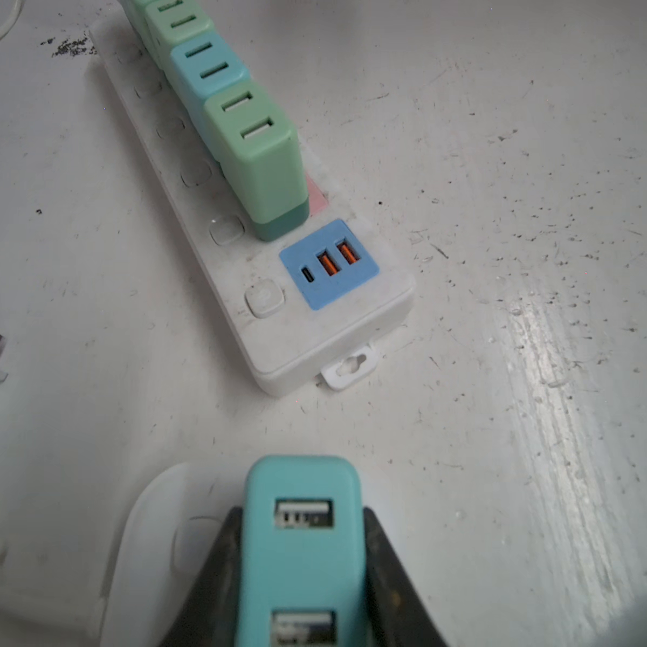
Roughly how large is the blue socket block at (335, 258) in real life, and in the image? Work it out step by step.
Actual span: about 3.3 cm
Edges: (295, 283), (360, 244)
Span in the image = sqrt((360 - 295)^2 + (283 - 244)^2) = 76 px
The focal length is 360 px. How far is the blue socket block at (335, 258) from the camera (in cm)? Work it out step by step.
Distance = focal length * actual span / span in the image = 360 * 3.3 / 76 = 15.6 cm
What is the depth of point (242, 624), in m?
0.07
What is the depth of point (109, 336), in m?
0.19
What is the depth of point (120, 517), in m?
0.15
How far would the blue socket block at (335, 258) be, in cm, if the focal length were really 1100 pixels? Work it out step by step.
Distance = focal length * actual span / span in the image = 1100 * 3.3 / 76 = 47.8 cm
